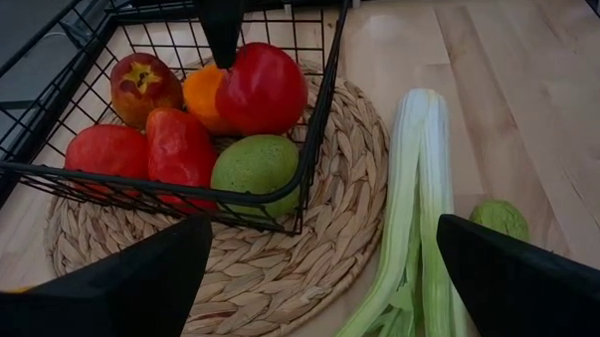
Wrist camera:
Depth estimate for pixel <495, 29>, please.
Approximately 434 millimetres.
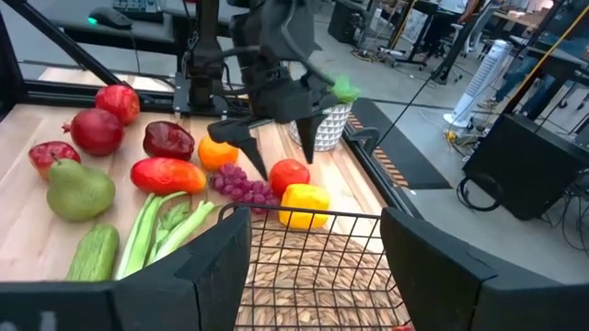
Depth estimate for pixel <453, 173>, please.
Approximately 2473 millimetres.
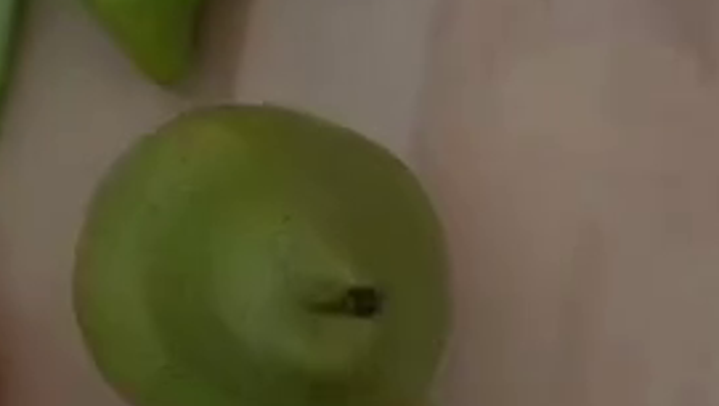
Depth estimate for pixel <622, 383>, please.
Approximately 220 millimetres.
